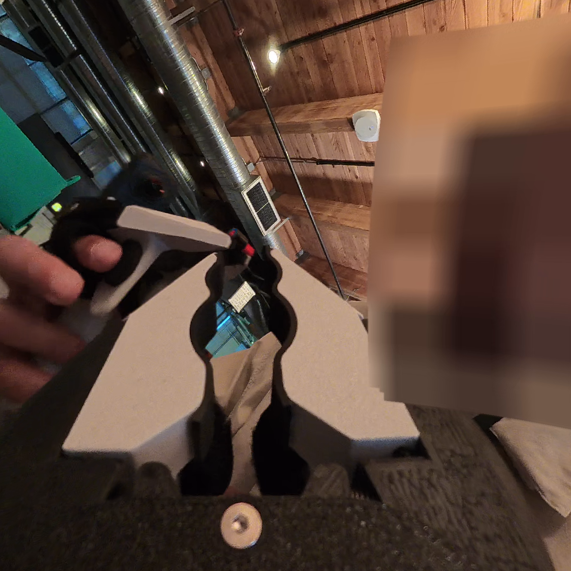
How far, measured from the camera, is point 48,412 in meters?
0.065

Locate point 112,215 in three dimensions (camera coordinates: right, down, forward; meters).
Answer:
(-0.091, -0.036, 0.169)

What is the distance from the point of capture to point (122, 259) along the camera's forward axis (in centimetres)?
16.2

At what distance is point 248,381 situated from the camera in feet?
1.464

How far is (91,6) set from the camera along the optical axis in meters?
4.231

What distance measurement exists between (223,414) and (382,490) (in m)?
0.368

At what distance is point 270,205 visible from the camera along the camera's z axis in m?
4.338

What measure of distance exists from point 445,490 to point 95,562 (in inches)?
2.15

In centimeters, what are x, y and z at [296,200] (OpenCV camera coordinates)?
(9.1, -117.6, 477.1)

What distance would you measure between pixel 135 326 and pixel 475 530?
0.080 m

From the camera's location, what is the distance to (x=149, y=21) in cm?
297.3

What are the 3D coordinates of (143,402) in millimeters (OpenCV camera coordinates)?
(-30, 24, 69)

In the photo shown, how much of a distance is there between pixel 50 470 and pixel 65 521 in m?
0.013

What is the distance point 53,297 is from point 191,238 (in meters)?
0.073

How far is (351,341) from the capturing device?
0.297 ft

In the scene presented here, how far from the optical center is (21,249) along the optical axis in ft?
0.502

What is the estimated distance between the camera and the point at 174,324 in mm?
90
